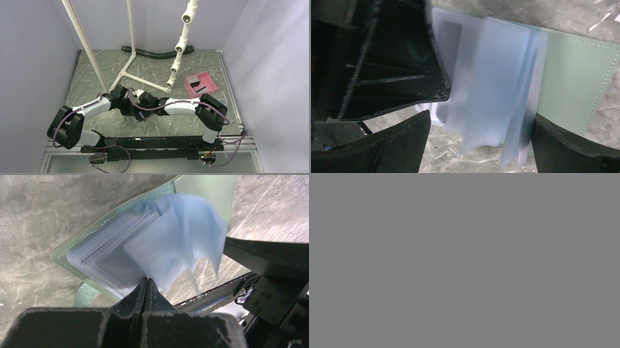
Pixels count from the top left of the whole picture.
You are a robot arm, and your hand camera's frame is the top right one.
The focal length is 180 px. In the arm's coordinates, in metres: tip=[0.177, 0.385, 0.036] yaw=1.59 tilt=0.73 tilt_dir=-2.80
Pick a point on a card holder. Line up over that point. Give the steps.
Card holder: at (573, 77)
Where the gripper would land: (482, 111)
Gap right in the picture ≈ 0.073 m
Gap up in the picture ≈ 0.031 m
Picture right, in the arm's axes = (cos(yaw), sin(yaw)) = (cos(1.59), sin(1.59)) = (-0.019, 1.000)
Picture up, in the arm's axes = (-sin(yaw), cos(yaw)) = (-1.000, -0.019)
Move = gap right · picture right + gap up · picture up = 0.073 · (-0.019, 1.000) + 0.031 · (-1.000, -0.019) = (-0.032, 0.072) m
Goal = tip + move = (0.177, 0.385) + (-0.032, 0.072) = (0.145, 0.457) m
Length of the move = √((-0.032)² + 0.072²) = 0.079 m
Lined up before moving (within 0.02 m)? 0.079 ≥ 0.02, so no
